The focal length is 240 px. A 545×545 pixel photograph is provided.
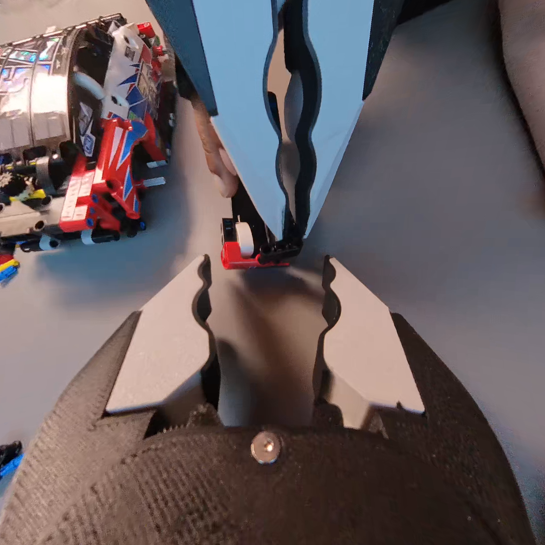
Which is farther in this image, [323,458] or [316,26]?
[316,26]

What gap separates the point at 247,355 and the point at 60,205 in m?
0.138

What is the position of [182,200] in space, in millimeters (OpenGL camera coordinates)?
(-70, 55, -189)

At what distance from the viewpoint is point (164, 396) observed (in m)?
0.061

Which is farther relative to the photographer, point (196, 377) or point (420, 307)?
point (420, 307)

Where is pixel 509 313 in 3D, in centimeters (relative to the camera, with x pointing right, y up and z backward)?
(12.7, -2.2, -13.3)

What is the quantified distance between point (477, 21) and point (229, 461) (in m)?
0.341

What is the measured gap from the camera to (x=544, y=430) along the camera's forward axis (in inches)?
4.50

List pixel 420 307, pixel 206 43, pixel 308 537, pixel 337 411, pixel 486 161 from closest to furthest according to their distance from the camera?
pixel 308 537 → pixel 337 411 → pixel 206 43 → pixel 420 307 → pixel 486 161

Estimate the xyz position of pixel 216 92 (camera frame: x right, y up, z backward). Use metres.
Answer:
(-0.020, 0.064, -0.089)

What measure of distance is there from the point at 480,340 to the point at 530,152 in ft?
0.430

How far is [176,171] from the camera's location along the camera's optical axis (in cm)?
20.0

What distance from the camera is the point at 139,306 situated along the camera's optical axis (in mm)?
163

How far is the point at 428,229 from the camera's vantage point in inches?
6.12

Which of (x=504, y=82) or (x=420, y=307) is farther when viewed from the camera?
(x=504, y=82)

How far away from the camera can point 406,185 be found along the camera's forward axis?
6.62 inches

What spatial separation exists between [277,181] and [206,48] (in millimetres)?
49

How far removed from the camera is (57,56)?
14.8cm

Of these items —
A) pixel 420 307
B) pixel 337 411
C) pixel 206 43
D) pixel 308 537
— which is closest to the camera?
pixel 308 537

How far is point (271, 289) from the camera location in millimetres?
156

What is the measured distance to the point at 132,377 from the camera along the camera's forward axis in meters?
0.066

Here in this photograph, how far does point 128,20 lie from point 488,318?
0.451m

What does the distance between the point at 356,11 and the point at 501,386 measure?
0.174 metres
